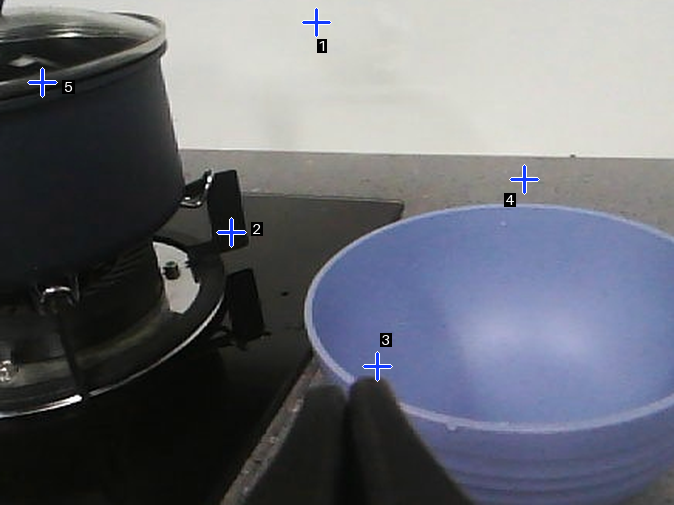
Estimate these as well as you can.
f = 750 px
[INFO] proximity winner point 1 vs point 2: point 2
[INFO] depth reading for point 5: 301 millimeters
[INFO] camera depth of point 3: 313 millimeters
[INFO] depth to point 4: 540 millimeters
